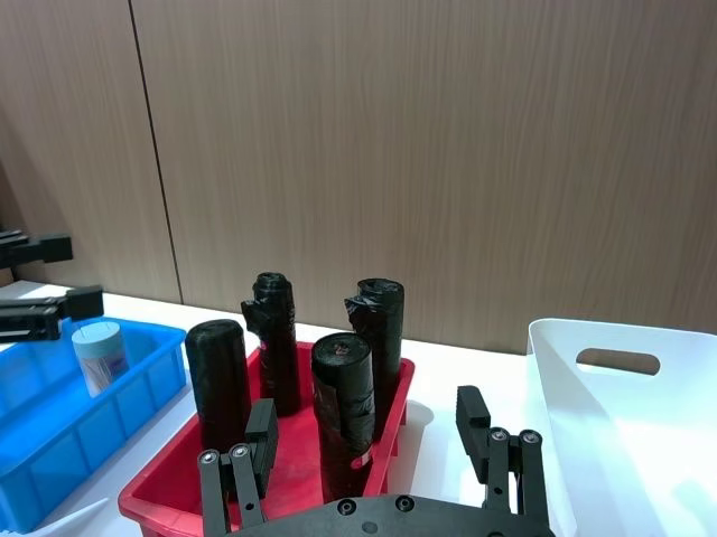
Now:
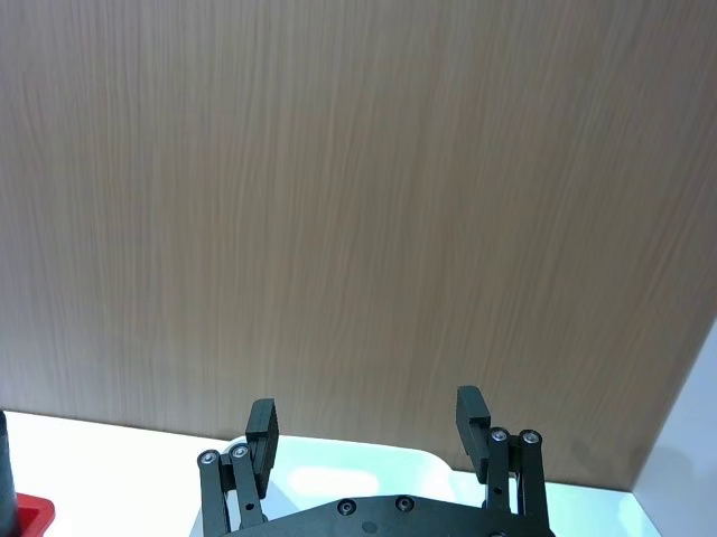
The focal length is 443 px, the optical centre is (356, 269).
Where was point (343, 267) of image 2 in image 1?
[612, 188]
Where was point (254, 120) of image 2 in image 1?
[539, 70]
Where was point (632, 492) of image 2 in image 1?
out of view
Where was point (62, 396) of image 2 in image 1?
hidden
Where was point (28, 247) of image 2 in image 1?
[350, 196]
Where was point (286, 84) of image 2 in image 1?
[568, 35]
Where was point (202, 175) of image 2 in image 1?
[490, 122]
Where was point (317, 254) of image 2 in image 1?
[588, 178]
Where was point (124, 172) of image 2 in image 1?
[428, 128]
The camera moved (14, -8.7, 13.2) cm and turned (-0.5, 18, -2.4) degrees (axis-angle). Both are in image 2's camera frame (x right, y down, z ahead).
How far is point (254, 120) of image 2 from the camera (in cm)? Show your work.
In image 1: (539, 70)
Lens distortion: small
Corrected for the turn = (539, 70) rotated by (0.5, -18, 2.4) degrees = (398, 85)
Disparity in x = 398 - 254 = 144 px
Pixels from centre = 398 - 356 = 42 px
Depth = (focal length * move right - pixels from centre * move ahead) / disparity = (443 * 14 - 42 * 13.2) / 144 = (6202 - 554.4) / 144 = 5647.6 / 144 = 39.2 cm
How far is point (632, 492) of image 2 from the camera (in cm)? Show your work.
In image 1: out of view, so can't triangulate
Depth ≈ 51.5 cm
